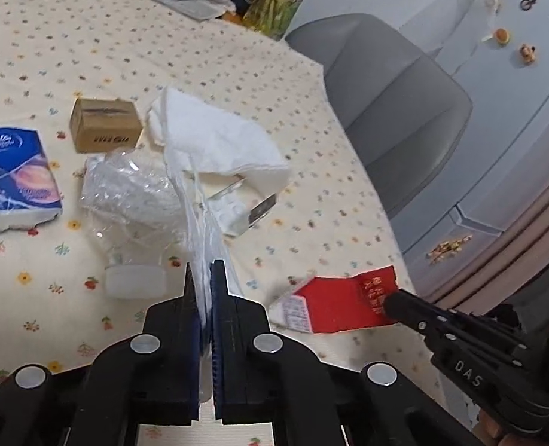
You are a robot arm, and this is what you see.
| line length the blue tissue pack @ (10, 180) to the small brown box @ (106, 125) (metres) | 0.08 |
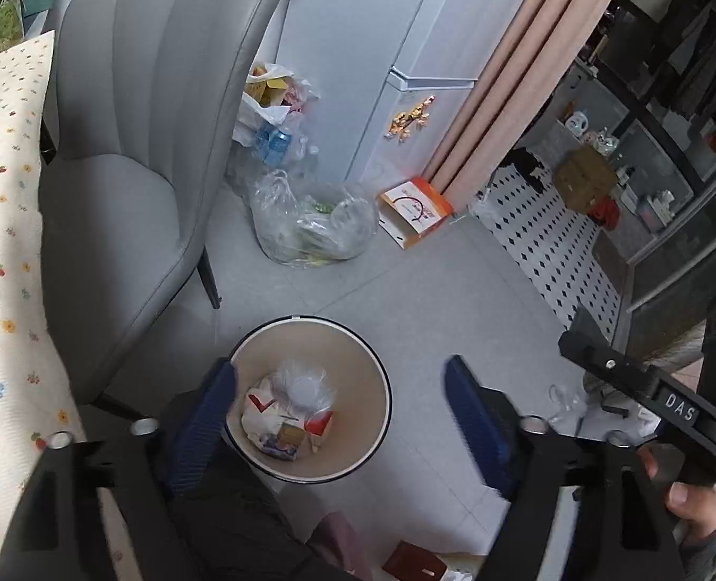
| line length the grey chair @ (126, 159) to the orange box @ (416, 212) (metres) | 0.95 |
